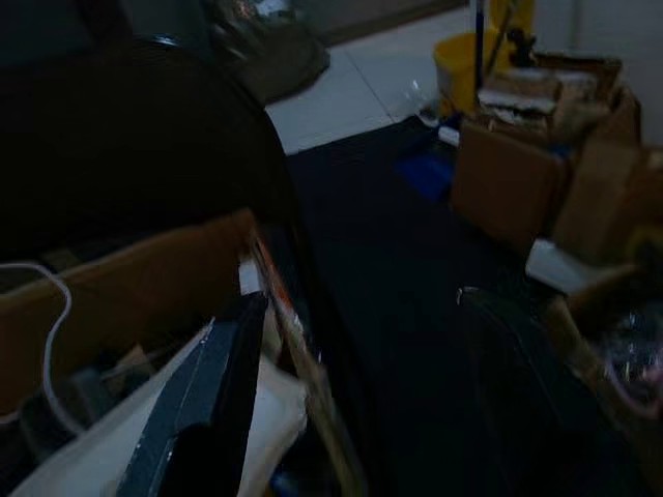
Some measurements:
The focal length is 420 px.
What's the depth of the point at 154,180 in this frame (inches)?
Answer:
15.4 in
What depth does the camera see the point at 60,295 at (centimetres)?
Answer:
37.3 cm
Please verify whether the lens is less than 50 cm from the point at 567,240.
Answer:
no
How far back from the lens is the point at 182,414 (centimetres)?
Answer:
6.9 cm
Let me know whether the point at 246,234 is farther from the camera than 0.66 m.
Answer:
no
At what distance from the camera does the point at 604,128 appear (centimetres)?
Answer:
75.9 cm
